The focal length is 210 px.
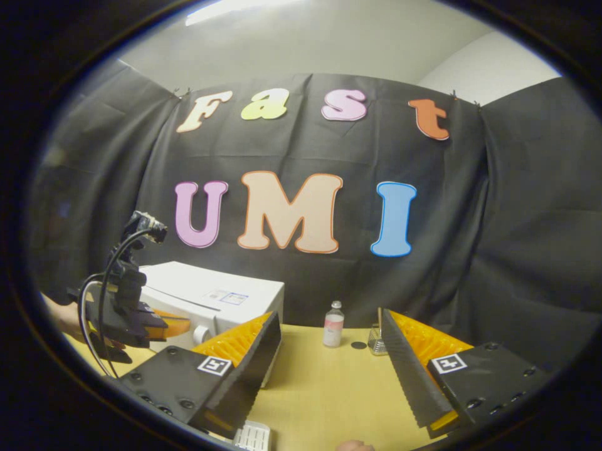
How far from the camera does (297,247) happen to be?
2.379ft

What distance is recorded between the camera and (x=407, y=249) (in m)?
0.67

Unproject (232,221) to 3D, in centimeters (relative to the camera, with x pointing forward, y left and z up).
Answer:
(76.3, 27.2, 1.9)

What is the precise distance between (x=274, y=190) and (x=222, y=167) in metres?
0.27

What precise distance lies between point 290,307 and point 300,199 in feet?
1.52

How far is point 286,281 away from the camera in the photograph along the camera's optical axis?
0.72 m

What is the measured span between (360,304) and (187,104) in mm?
1504

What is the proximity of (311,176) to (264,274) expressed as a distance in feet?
1.49

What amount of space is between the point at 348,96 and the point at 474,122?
66.4 centimetres

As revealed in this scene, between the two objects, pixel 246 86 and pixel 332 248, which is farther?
pixel 246 86

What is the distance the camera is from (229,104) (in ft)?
2.66

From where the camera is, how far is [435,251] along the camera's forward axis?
0.64 meters

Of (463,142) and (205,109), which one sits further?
(205,109)

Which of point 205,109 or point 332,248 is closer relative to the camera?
point 332,248

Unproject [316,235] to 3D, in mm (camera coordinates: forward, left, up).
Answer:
(718, -57, -39)

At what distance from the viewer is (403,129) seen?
0.69 m

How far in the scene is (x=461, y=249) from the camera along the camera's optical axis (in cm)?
63.0

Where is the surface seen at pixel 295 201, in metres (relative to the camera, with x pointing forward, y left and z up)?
(0.734, 0.021, 0.100)

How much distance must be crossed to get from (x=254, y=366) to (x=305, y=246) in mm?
642

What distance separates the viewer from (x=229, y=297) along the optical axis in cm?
40.8

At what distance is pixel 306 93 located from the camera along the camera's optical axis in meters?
0.76
